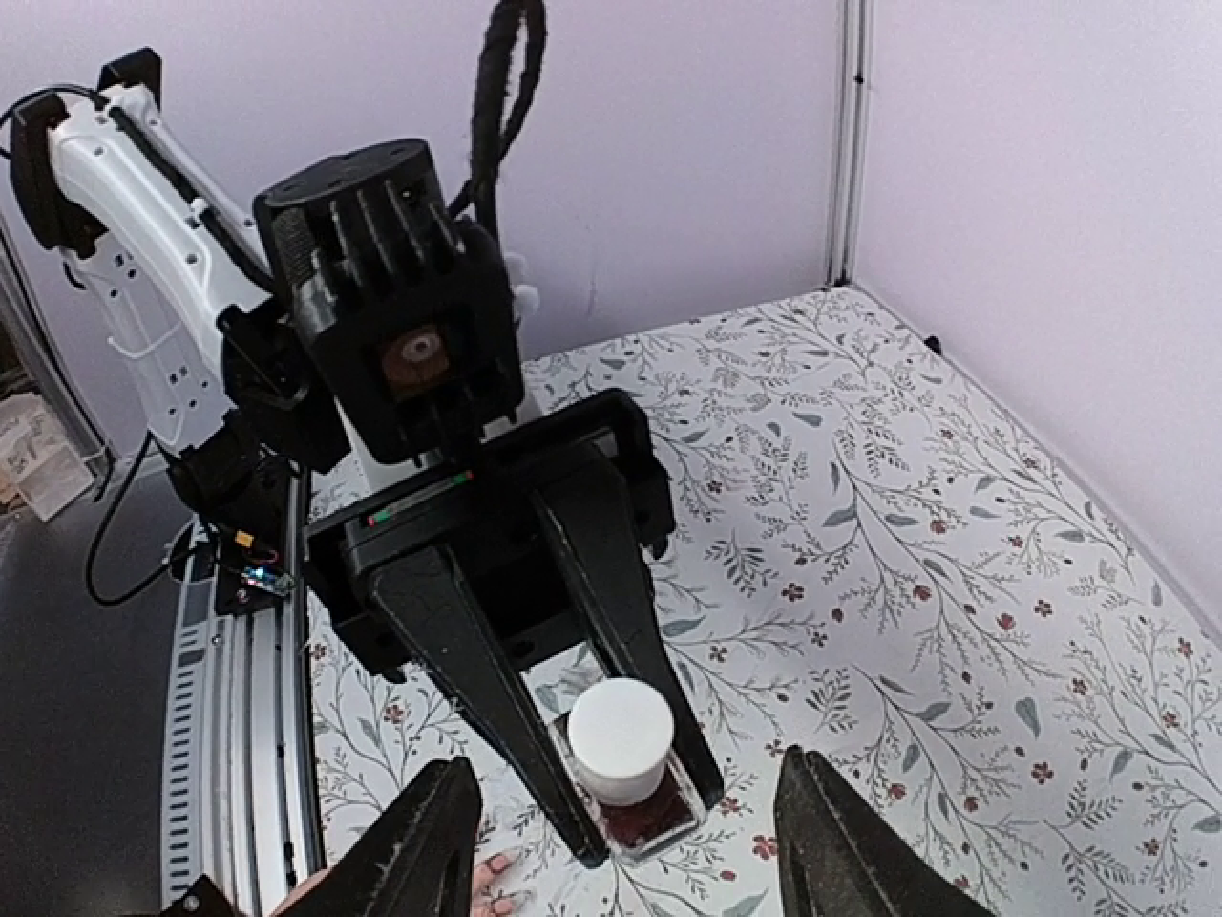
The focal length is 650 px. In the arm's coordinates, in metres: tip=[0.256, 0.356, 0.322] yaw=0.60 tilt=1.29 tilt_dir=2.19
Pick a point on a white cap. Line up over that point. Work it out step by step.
White cap: pixel (621, 725)
Going straight down, the gripper lands at: (621, 787)
Gap right in the picture ~ 0.001 m
Gap up in the picture ~ 0.007 m
Picture right, in the arm's axes = (cos(yaw), sin(yaw)) = (cos(0.60), sin(0.60)) = (0.825, 0.565)
Picture up, in the arm's axes = (-sin(yaw), cos(yaw)) = (-0.565, 0.825)
Move = gap right * picture right + gap up * picture up = 0.001 * (0.825, 0.565) + 0.007 * (-0.565, 0.825) = (-0.003, 0.006) m
New position = tip + move = (0.256, 0.356) + (-0.003, 0.006) = (0.253, 0.362) m
Length of the move = sqrt((-0.003)**2 + 0.006**2) = 0.007 m
Lined up already (within 0.02 m)? 0.007 < 0.02, so yes
